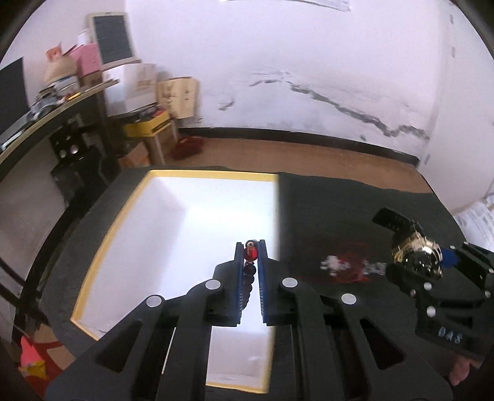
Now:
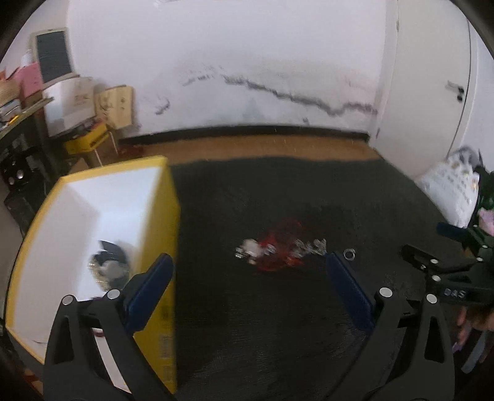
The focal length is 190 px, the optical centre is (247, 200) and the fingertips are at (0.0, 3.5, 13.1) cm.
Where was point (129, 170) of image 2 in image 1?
[234, 179]
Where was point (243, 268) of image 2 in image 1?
[325, 278]
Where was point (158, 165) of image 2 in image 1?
[272, 181]
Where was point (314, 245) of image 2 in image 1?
[377, 266]
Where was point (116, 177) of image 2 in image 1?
[215, 181]
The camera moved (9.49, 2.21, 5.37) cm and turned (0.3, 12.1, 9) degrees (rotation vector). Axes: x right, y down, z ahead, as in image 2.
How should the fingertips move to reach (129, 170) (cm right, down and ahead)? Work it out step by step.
Match in image 1: (234, 179)
Lens distortion: too large to triangulate
Depth by eye ≈ 25.9 cm
Right of the camera ≈ -18.9 cm
Down from the camera ≈ -4.7 cm
From the fingertips = (right, down, depth) - fingertips = (-18.9, -4.7, 25.9) - (0.0, 3.5, 13.1) = (-18.9, -8.2, 12.8) cm
Between the fingers? no
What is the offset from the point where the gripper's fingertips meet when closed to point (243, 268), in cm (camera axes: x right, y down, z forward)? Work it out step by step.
Match in image 1: (325, 278)
Lens distortion: too large to triangulate
Depth by eye ≈ 25.3 cm
Right of the camera ≈ -0.6 cm
Down from the camera ≈ 9.5 cm
From the fingertips = (right, down, depth) - fingertips = (-0.6, 9.5, 25.3) - (0.0, 3.5, 13.1) = (-0.6, 6.0, 12.2) cm
Between the fingers? no
